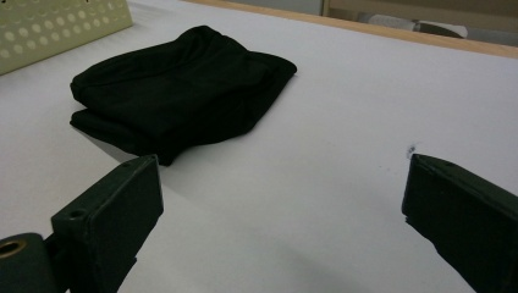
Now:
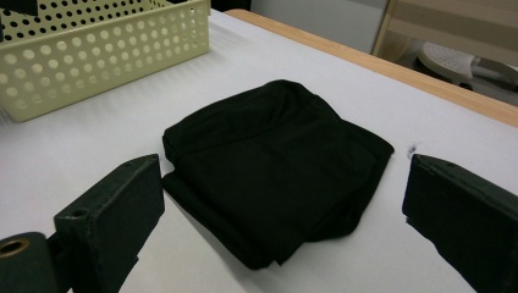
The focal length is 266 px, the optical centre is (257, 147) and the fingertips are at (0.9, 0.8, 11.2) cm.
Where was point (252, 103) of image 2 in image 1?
[162, 48]
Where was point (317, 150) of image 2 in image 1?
[217, 72]
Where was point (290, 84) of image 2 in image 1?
[198, 28]
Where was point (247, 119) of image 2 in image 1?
[155, 59]
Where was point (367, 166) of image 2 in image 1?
[259, 73]
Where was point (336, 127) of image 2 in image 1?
[237, 52]
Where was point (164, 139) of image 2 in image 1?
[72, 85]
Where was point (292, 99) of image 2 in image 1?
[200, 40]
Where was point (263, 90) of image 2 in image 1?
[176, 39]
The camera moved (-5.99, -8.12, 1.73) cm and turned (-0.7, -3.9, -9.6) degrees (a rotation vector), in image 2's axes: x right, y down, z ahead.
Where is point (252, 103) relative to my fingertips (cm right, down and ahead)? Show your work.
In image 1: (162, 48)
Lens distortion: small
With the camera's turn undone = (162, 48) rotated by (0.7, 3.9, 9.6) degrees = (199, 33)
Disparity in y = 33 - 103 = -70 px
Pixels from centre = 33 - 147 = -114 px
Depth = (focal length * move down - pixels from centre * move ahead) / disparity = (266 * (-8.12) - (-114) * 1.73) / (-70) = (-2159.92 - (-197.22)) / (-70) = -1962.7 / (-70) = 28.0 cm
Right of the camera = (x - centre x) * depth / focal length = (252 - 257) * 28.0 / 266 = -0.5 cm
Down from the camera = (y - centre y) * depth / focal length = (103 - 147) * 28.0 / 266 = -4.6 cm
Offset = (right, down, depth) - fingertips = (-0.5, -4.6, 28.0) - (0.9, 0.8, 11.2) = (-1.4, -5.4, 16.8) cm
Between the fingers? no
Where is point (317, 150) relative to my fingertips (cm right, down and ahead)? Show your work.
In image 1: (217, 72)
Lens distortion: small
With the camera's turn undone = (217, 72) rotated by (0.7, 3.9, 9.6) degrees = (248, 65)
Disparity in y = 65 - 150 = -85 px
Pixels from centre = 65 - 147 = -82 px
Depth = (focal length * move down - pixels from centre * move ahead) / disparity = (266 * (-8.12) - (-82) * 1.73) / (-85) = (-2159.92 - (-141.86)) / (-85) = -2018.06 / (-85) = 23.7 cm
Right of the camera = (x - centre x) * depth / focal length = (317 - 257) * 23.7 / 266 = 5.3 cm
Down from the camera = (y - centre y) * depth / focal length = (150 - 147) * 23.7 / 266 = 0.3 cm
Offset = (right, down, depth) - fingertips = (5.3, 0.3, 23.7) - (0.9, 0.8, 11.2) = (4.4, -0.5, 12.5) cm
Between the fingers? no
